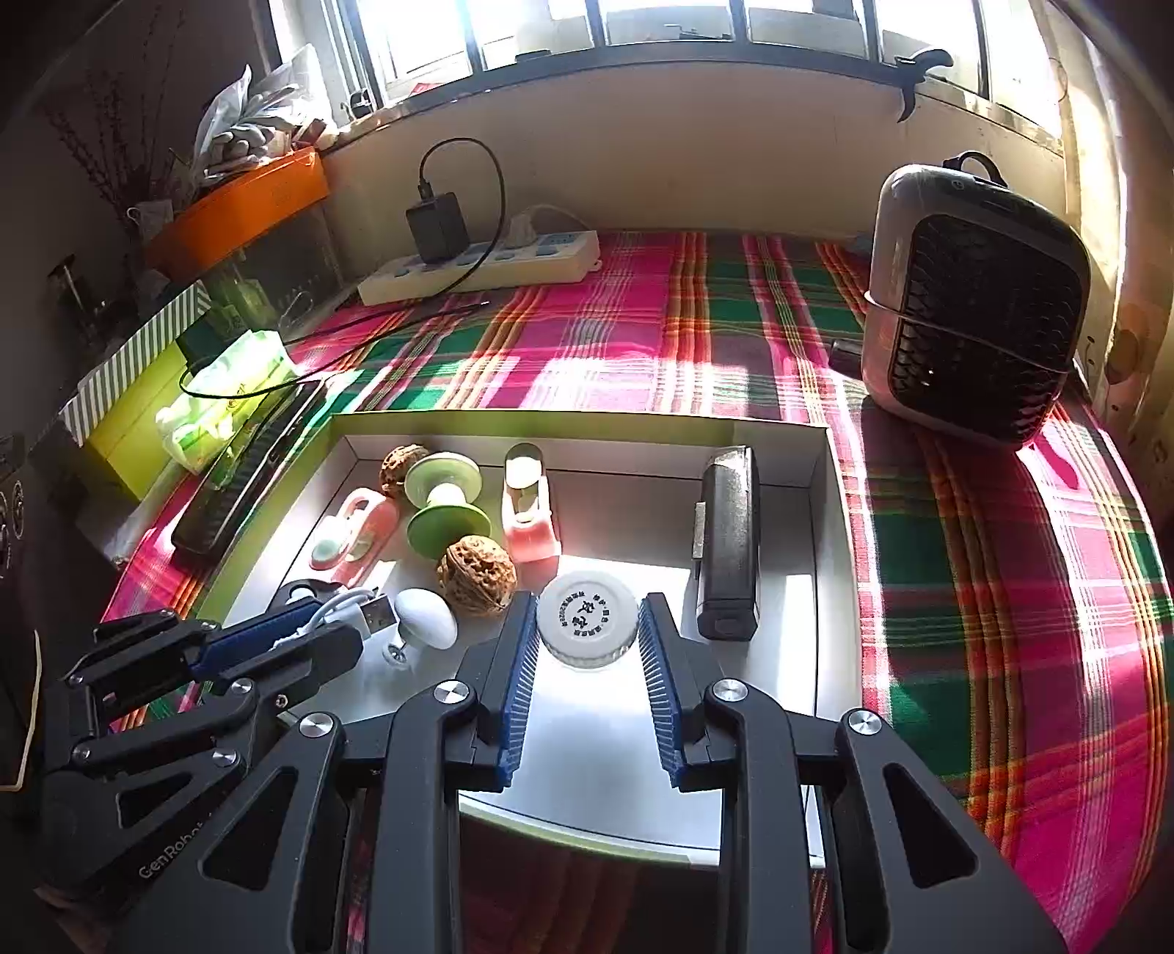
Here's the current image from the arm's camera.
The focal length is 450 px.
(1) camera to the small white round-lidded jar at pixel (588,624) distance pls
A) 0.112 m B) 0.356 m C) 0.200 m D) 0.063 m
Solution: A) 0.112 m
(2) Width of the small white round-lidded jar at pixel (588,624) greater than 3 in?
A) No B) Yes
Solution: A) No
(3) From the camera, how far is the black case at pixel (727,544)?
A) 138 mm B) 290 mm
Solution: A) 138 mm
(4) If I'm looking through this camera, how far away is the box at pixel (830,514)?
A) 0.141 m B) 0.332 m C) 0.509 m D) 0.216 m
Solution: A) 0.141 m
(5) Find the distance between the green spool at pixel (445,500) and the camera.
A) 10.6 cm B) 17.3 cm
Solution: B) 17.3 cm
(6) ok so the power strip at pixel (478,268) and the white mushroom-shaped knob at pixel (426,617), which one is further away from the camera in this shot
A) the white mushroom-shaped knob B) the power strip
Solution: B) the power strip
